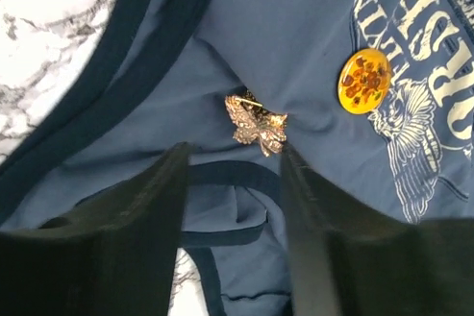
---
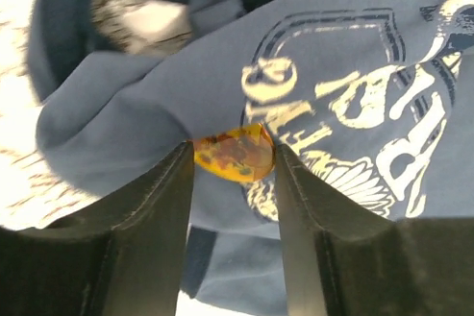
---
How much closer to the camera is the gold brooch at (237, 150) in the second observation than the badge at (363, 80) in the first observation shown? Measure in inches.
4.2 in
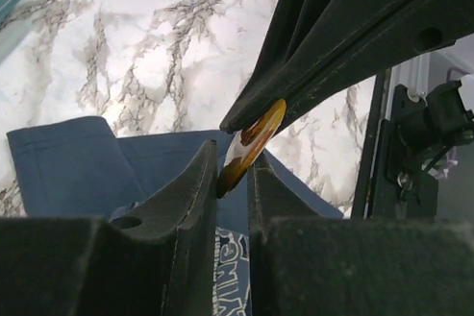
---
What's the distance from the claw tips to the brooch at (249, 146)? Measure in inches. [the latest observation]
Approx. 0.8 in
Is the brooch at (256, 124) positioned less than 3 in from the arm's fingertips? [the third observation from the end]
Yes
